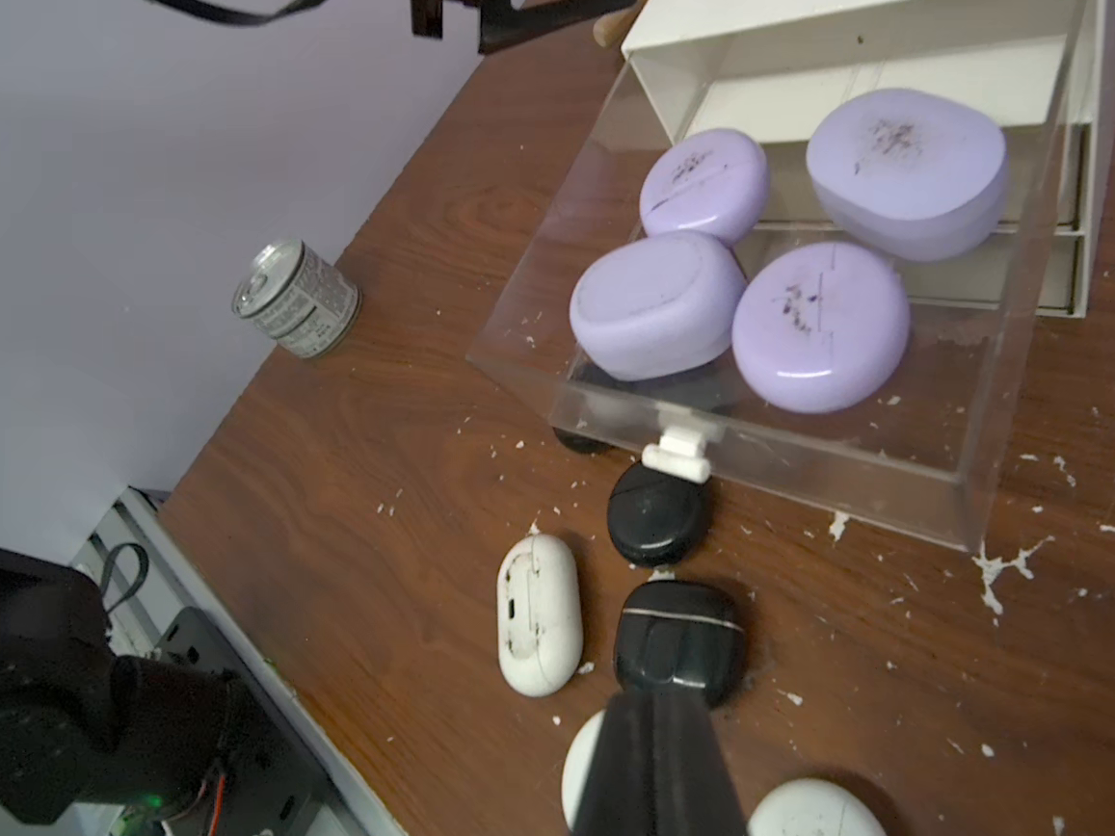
- straight-line distance the silver tin can at pixel (x=294, y=300) to the black case at pixel (x=676, y=646): 426 mm
- the silver tin can at pixel (x=294, y=300) grip opening: 102 mm
- farther of the lavender bluetooth earphones at pixel (x=657, y=302) and the silver tin can at pixel (x=294, y=300): the silver tin can
